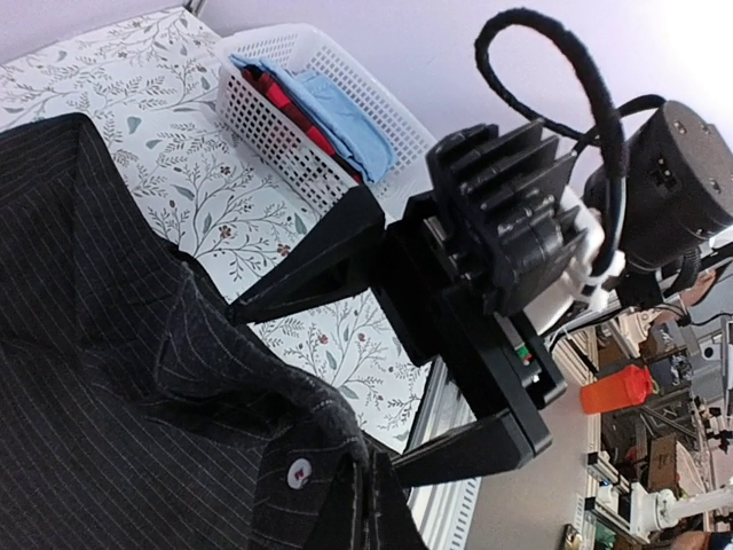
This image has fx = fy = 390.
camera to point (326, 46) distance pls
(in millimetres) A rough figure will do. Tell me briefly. The depth of point (326, 46) is 574 millimetres.
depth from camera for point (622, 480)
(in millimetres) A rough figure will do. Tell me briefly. The depth of point (622, 480) is 728 millimetres.
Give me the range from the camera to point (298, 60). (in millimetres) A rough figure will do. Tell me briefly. From the lens, point (298, 60) is about 584 millimetres away.
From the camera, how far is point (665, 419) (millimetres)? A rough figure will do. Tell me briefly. Point (665, 419) lies at roughly 2393 millimetres from the camera.
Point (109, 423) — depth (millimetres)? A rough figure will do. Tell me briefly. Point (109, 423) appears at a camera distance of 257 millimetres.
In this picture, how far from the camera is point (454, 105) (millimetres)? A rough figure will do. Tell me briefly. The z-distance from the camera to point (454, 105) is 589 millimetres.
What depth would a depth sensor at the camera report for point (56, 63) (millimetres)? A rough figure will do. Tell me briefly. Point (56, 63) is at a depth of 350 millimetres.
